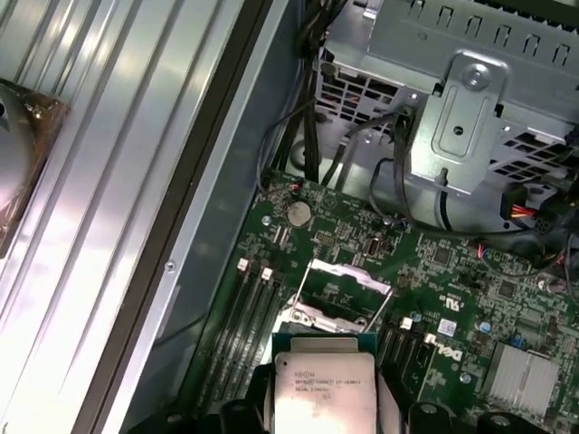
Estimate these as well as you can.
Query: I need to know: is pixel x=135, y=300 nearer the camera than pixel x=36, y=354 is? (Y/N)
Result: Y
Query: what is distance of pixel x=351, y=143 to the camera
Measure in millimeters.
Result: Somewhere near 320 mm.
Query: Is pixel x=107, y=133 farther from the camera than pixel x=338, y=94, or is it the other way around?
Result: Pixel x=107, y=133 is the farther one.
